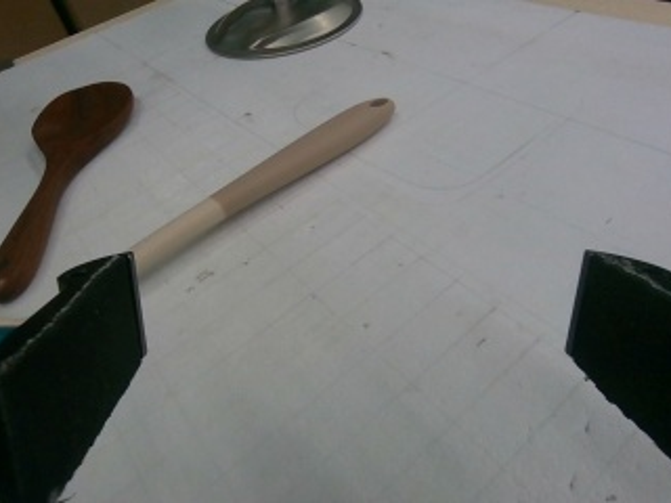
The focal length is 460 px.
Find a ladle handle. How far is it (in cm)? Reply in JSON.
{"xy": [13, 265], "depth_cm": 23.3}
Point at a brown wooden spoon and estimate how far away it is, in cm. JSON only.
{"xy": [82, 120], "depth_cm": 33.3}
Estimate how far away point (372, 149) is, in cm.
26.7
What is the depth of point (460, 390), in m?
0.161
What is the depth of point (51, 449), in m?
0.062
